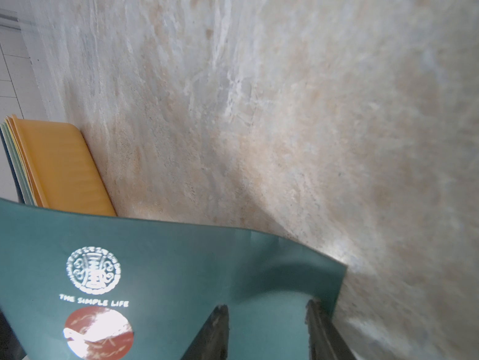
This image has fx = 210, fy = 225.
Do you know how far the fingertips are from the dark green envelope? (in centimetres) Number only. 6.5
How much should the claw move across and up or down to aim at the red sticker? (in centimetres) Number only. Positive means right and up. -10.2, -3.7
